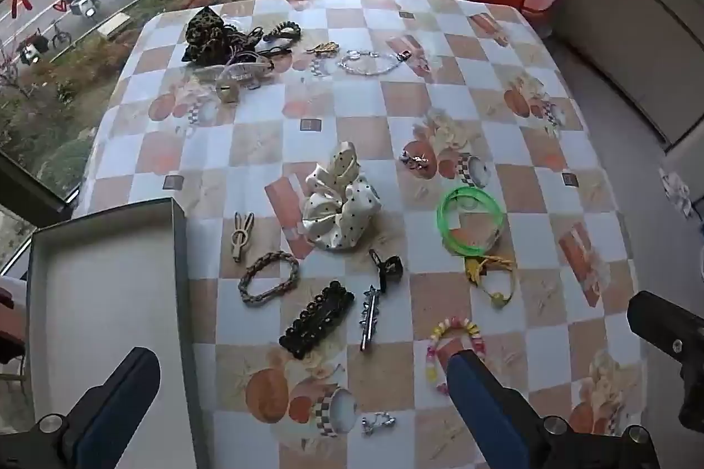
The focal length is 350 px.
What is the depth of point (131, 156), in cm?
40.2
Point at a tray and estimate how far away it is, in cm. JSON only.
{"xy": [107, 274], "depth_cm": 34.6}
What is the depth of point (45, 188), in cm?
73.5
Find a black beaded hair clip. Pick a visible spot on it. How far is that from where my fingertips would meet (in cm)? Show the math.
Where the fingertips would meet: at (301, 342), depth ≈ 13.1 cm
Black beaded hair clip: at (324, 312), depth ≈ 32.0 cm
Forward = object depth - fingertip depth = 32.0 - 13.1 = 18.9 cm
Right of the fingertips ≈ 2.1 cm
Down from the fingertips ≈ 2.2 cm
Total distance = sqrt(forward^2 + right^2 + down^2) = sqrt(18.9^2 + 2.1^2 + 2.2^2) = 19.1 cm
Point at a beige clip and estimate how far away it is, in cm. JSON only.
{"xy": [243, 229], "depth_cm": 35.6}
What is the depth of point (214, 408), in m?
0.302
